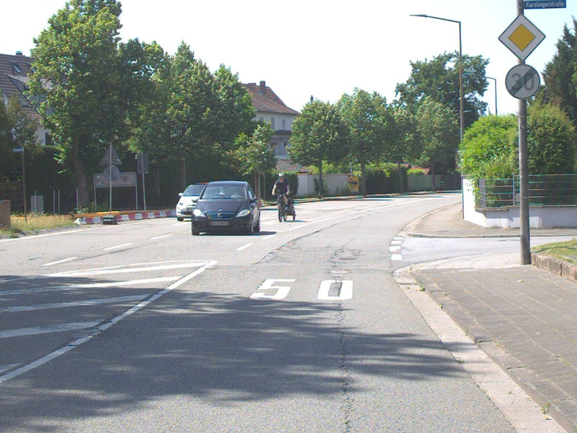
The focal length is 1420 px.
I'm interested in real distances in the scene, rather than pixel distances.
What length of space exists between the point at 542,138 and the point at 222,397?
30585 mm

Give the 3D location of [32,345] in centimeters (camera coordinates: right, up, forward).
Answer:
(-247, -124, 1370)

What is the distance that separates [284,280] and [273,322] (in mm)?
7663

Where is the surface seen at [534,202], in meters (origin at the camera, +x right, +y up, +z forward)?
(7.27, 0.41, 41.85)

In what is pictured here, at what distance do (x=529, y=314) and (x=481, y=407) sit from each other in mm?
6172

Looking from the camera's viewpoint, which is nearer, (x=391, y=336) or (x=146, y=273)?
(x=391, y=336)

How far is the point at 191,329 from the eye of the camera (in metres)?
15.4

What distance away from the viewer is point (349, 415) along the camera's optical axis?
9.75 meters

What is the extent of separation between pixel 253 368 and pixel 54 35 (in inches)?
2293

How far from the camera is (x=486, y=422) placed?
31.1ft

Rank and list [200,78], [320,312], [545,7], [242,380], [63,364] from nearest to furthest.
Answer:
[242,380]
[63,364]
[320,312]
[545,7]
[200,78]

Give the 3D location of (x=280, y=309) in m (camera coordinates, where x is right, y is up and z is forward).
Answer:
(-0.10, -1.17, 18.01)

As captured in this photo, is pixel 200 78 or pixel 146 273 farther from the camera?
pixel 200 78

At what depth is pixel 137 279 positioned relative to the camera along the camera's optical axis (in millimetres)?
23807

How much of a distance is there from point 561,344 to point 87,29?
55230 mm

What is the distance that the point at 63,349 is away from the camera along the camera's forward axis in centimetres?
1339

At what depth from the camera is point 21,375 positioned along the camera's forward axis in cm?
1156

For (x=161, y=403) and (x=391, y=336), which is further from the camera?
(x=391, y=336)

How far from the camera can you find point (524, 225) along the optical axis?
132ft

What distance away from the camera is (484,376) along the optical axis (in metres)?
11.9

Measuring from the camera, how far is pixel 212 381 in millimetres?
11270

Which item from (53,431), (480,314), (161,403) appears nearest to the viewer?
(53,431)

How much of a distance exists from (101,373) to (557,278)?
37.1ft
